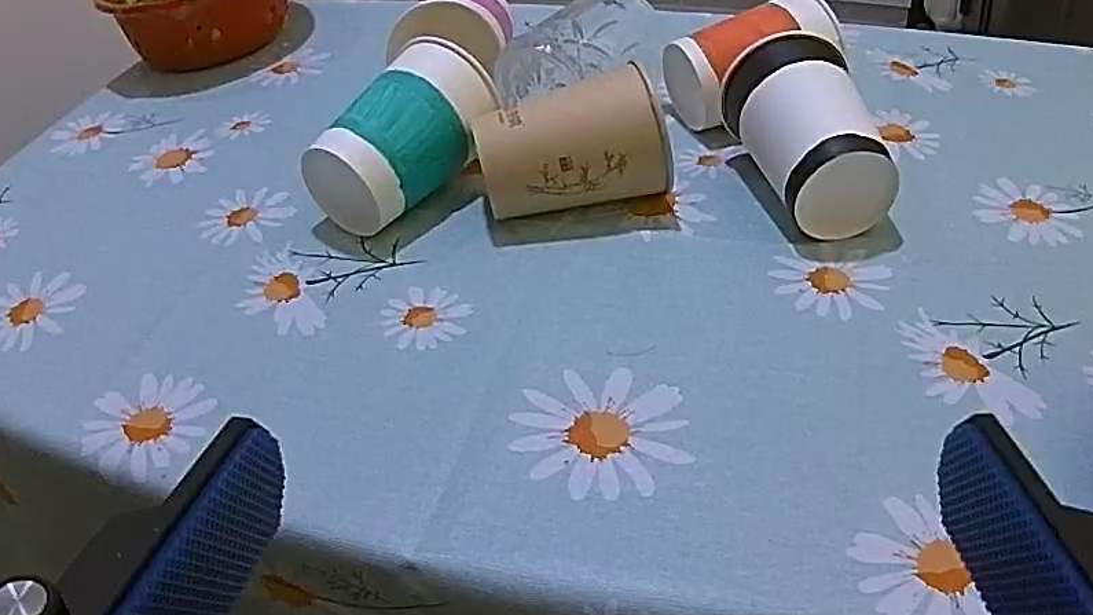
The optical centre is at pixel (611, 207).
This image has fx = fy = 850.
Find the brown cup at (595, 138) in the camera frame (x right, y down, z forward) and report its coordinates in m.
(-0.004, -0.029, 0.396)
